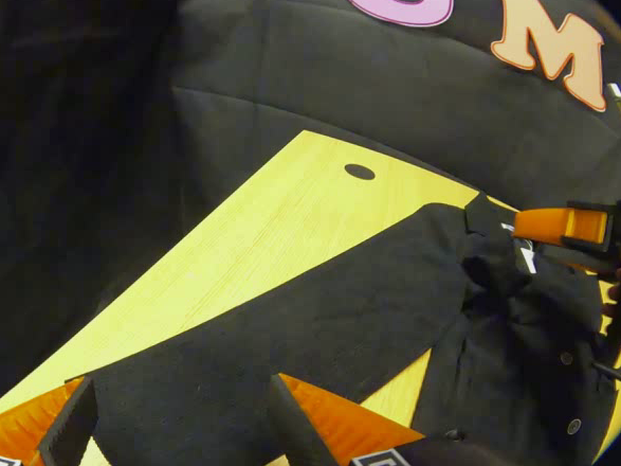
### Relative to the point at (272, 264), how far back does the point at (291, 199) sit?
101 millimeters

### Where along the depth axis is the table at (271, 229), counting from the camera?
345 millimeters

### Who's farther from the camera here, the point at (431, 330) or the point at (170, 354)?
the point at (431, 330)

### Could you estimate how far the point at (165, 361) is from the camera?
190 millimeters

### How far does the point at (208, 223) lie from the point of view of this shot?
326 millimeters

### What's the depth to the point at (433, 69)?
660 millimeters

